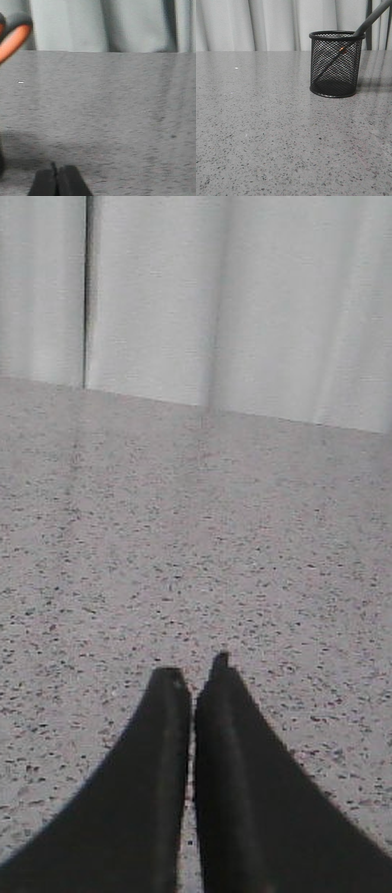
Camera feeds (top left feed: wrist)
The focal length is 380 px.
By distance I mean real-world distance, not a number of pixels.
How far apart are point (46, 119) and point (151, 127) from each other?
0.398 ft

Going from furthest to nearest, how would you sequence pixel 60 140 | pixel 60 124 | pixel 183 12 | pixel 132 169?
pixel 183 12 > pixel 60 124 > pixel 60 140 > pixel 132 169

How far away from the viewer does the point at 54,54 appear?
0.646 metres

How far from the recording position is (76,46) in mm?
654

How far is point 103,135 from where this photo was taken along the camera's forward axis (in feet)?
1.348

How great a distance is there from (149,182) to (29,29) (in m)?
0.168

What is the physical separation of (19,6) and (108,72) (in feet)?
0.724

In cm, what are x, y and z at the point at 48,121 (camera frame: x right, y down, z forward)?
(-5.8, 2.8, 44.4)

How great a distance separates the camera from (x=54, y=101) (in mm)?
490

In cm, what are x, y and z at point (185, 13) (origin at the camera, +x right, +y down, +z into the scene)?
(13.9, -13.5, 62.4)

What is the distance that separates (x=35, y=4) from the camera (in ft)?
2.127

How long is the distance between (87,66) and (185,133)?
0.750ft

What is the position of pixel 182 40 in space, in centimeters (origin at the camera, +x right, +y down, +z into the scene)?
(13.8, -9.5, 64.4)

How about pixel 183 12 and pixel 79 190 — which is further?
pixel 183 12

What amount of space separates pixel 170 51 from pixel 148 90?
190 mm

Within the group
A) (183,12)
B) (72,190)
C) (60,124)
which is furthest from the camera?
(183,12)

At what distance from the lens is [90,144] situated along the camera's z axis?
0.397 meters

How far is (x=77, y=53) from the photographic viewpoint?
645 mm

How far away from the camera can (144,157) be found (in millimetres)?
375

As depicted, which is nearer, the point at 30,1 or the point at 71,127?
the point at 71,127

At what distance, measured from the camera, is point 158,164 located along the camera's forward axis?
363mm
